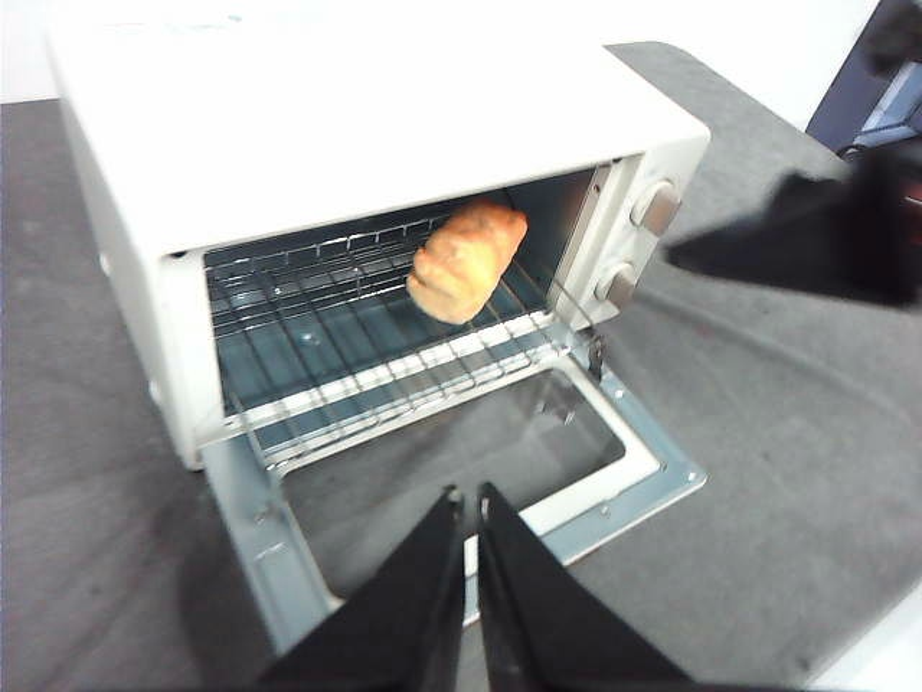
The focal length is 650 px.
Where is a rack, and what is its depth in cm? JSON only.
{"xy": [327, 349], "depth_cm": 48.0}
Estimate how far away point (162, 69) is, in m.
0.352
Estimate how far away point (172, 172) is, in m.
0.297
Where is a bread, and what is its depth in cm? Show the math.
Position in the image: (455, 273)
Endpoints: (429, 315), (494, 204)
Size in the image = √((494 − 429)² + (315 − 204)²) = 129 px
Real size ≈ 9.1 cm
Depth = focal length × real size ÷ size in the image = 650 × 9.1 ÷ 129 = 45.9 cm
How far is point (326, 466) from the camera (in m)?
0.446
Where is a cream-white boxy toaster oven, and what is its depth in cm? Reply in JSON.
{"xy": [270, 159], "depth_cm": 31.9}
